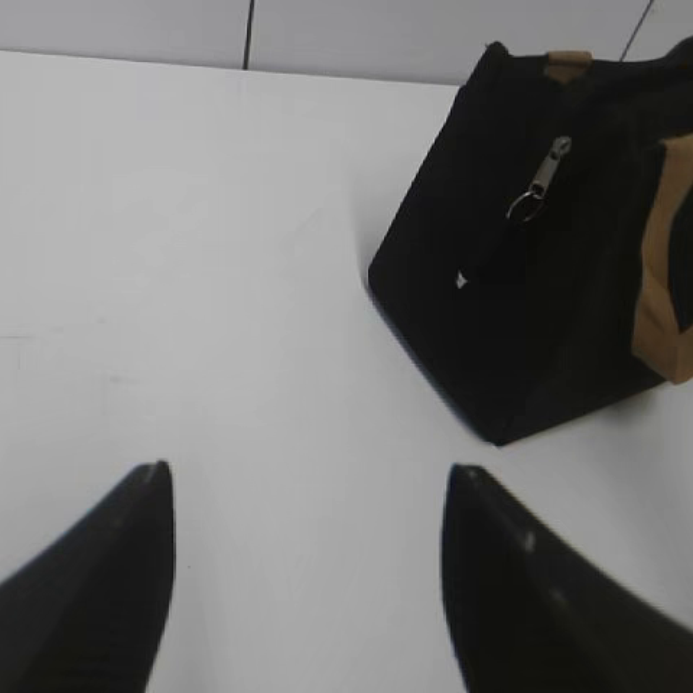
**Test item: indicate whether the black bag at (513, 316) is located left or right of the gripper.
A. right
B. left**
A

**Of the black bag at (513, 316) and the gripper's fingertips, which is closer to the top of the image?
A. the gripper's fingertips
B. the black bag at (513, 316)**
B

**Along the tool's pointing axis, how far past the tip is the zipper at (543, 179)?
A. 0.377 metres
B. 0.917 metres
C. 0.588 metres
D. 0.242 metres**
D

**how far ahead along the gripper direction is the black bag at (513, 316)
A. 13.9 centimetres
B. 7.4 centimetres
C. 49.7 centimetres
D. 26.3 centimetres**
D

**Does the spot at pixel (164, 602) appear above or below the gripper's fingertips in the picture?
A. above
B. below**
B

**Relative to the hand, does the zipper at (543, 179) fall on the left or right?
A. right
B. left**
A

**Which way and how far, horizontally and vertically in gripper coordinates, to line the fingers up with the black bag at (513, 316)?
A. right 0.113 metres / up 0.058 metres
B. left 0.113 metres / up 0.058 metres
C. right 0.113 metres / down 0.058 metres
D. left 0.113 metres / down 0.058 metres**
C

